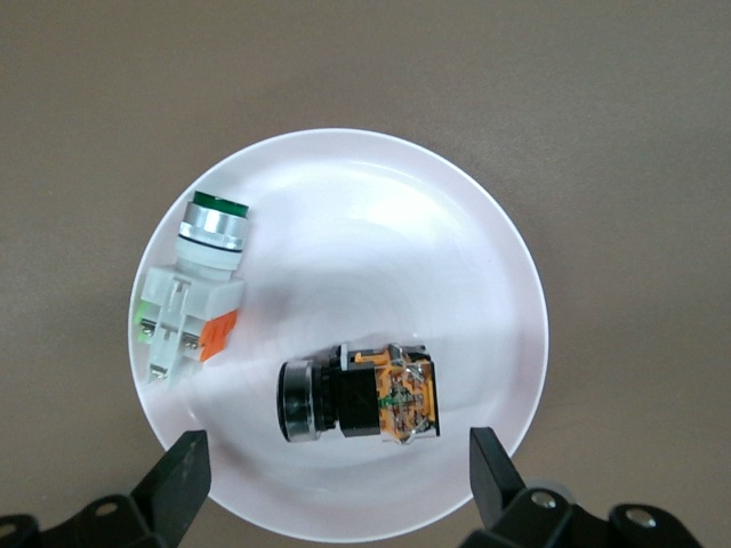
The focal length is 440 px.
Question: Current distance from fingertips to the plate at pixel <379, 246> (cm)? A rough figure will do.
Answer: Around 9 cm

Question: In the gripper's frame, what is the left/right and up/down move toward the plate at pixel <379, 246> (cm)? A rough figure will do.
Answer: 2 cm right, then 7 cm up

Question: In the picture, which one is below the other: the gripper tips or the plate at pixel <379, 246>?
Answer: The gripper tips

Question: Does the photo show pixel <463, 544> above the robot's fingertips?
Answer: No

